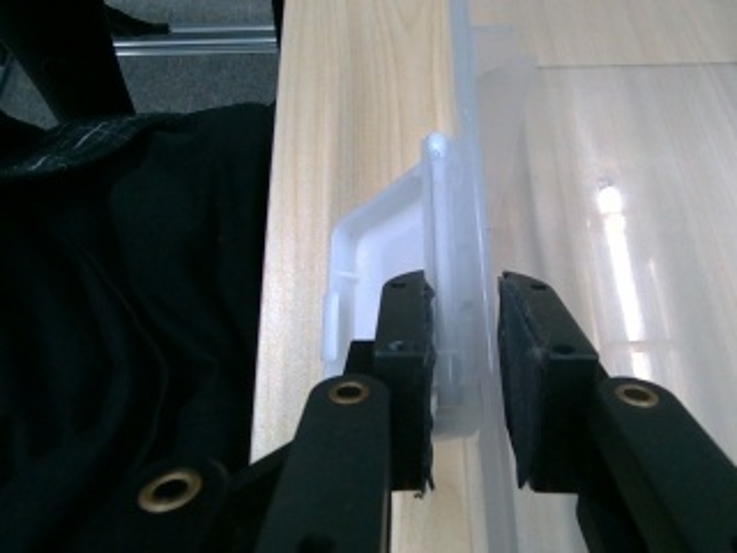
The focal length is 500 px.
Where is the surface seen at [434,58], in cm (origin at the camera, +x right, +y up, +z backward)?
(3.5, 11.3, -25.8)

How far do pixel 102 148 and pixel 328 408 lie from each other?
11.93 inches

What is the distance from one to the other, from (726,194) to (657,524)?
0.216 m

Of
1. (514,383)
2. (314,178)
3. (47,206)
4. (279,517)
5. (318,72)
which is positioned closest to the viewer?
(279,517)

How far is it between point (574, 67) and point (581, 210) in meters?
0.086

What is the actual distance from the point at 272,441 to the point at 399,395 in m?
0.124

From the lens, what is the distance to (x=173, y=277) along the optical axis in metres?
0.294

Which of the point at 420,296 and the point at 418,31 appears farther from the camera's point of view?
the point at 418,31

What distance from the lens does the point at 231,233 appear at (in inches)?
12.04

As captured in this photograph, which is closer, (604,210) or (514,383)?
(514,383)

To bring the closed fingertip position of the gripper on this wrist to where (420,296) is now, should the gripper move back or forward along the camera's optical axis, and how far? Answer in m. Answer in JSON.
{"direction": "back", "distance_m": 0.020}

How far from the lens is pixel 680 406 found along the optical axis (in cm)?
6.2

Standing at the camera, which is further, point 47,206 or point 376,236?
point 47,206

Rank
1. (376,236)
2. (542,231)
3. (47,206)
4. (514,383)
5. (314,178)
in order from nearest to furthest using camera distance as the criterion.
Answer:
(514,383), (376,236), (542,231), (314,178), (47,206)

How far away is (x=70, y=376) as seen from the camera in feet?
0.855

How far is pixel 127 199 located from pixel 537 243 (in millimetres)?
237

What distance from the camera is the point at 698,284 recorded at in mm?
193

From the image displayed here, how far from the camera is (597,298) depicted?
0.195 meters

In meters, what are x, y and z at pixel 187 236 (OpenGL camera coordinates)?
(-0.104, 0.024, -0.301)

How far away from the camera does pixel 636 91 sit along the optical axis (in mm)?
236

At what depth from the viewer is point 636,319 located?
190 mm

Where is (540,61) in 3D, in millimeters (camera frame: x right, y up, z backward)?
(89, 111, -250)

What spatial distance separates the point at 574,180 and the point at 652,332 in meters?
0.075

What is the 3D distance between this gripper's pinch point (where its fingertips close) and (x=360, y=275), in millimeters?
68

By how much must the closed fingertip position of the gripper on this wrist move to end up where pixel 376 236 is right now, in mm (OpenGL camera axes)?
(-16, 20, -62)

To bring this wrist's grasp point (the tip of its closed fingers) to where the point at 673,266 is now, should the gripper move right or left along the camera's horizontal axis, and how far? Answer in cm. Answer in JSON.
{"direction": "right", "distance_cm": 10.8}

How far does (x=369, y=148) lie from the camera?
23.7 centimetres
